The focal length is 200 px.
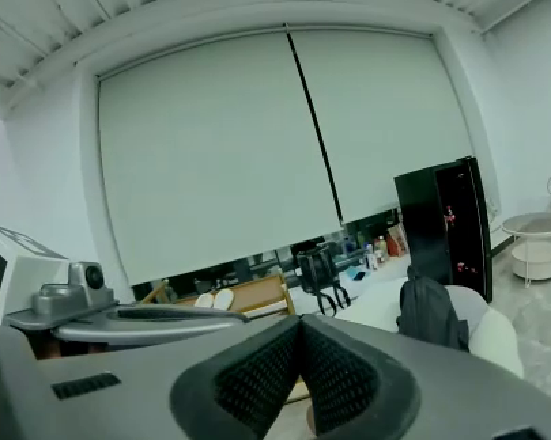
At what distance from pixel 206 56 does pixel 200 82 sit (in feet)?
0.861

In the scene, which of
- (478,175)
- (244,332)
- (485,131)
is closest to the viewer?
(244,332)

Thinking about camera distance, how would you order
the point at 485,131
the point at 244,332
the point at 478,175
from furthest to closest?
1. the point at 485,131
2. the point at 478,175
3. the point at 244,332

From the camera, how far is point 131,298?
1.446 meters

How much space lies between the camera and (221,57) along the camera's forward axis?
55.99 inches

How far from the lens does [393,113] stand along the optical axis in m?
1.502

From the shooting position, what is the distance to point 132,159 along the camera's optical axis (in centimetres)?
142.4

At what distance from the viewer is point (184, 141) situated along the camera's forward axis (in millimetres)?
1439

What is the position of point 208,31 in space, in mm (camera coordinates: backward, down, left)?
(-1328, -1543, 606)

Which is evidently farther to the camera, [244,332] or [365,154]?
[365,154]

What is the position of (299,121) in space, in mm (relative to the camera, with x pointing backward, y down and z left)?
(-1473, -757, -174)

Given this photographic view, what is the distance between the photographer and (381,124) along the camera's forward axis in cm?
150.0

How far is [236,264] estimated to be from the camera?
152.9 centimetres

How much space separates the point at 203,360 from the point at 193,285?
2.244 meters

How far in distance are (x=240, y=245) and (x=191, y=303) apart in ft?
1.705

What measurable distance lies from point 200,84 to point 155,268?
4.740ft

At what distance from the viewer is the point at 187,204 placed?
4.778 feet

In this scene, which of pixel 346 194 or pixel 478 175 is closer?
pixel 478 175

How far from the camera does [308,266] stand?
139.0 centimetres

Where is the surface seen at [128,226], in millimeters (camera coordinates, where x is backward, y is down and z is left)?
(-1441, 52, 1124)

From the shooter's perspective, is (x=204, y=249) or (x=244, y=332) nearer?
(x=244, y=332)

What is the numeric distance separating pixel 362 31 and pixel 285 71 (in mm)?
998

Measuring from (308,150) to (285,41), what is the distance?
1.033 metres
